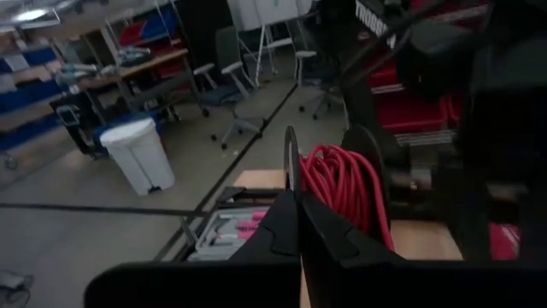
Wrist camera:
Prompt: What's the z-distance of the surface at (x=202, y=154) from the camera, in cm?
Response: 307.4 centimetres.

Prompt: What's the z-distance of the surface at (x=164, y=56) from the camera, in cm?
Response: 362.9 centimetres.

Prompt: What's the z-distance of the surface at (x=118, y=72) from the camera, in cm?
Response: 310.4 centimetres.

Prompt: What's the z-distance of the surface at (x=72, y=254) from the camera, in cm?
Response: 205.5 centimetres.

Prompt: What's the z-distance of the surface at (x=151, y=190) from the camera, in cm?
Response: 261.2 centimetres.

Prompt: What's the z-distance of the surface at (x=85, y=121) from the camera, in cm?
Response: 348.7 centimetres.

